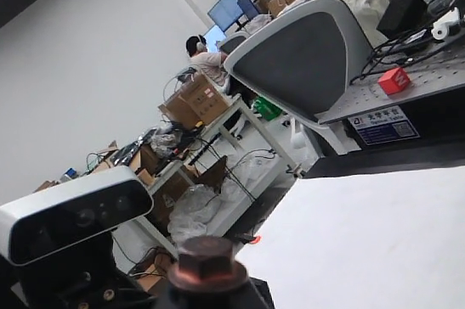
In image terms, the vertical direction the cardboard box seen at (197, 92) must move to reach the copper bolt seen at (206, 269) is down.
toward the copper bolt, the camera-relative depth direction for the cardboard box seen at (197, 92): closer
